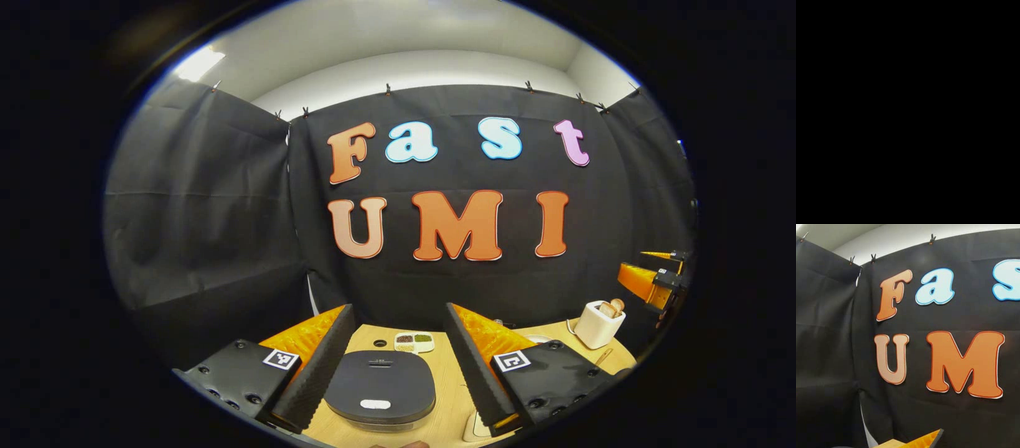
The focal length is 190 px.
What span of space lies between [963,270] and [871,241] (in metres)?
1.079

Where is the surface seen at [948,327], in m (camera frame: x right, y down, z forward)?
(0.186, -0.046, 0.827)

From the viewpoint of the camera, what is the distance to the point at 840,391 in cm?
108.6

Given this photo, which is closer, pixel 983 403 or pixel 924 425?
pixel 983 403

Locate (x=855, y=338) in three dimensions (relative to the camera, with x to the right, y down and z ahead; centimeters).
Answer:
(-36.8, 1.2, 121.6)

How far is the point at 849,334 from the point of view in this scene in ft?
4.000

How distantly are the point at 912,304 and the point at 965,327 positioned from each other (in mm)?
348

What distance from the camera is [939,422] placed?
0.812m

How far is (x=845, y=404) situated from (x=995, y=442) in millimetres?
951

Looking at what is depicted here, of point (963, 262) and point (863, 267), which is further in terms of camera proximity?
point (863, 267)

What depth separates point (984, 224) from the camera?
2.716 ft

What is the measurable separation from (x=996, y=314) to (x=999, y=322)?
4.6cm

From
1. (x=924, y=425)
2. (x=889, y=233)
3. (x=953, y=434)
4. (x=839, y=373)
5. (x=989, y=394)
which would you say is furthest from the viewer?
(x=889, y=233)

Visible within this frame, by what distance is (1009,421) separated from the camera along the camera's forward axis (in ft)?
1.943

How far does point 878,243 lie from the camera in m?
1.360

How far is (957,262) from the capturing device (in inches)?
33.59

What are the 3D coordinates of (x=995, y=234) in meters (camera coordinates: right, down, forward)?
(0.384, -0.629, 0.754)

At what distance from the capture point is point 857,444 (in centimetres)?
112.9

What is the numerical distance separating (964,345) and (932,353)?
17.2 cm

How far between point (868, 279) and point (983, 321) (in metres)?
0.903

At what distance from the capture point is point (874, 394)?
113.3 centimetres

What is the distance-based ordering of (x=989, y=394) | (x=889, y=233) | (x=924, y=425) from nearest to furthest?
(x=989, y=394), (x=924, y=425), (x=889, y=233)

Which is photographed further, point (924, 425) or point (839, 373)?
point (839, 373)
